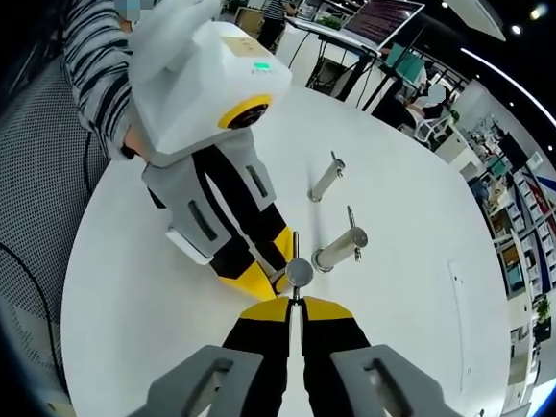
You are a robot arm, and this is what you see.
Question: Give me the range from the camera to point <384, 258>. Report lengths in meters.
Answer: 0.237 meters or so.

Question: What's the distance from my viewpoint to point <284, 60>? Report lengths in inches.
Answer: Around 61.8 inches.

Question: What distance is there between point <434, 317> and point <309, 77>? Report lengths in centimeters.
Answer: About 200.8 centimeters apart.

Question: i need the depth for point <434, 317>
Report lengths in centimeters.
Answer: About 20.9 centimeters from the camera.

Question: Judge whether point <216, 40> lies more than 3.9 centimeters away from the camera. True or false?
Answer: true

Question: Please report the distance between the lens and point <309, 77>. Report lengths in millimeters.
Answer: Roughly 1631 millimeters.

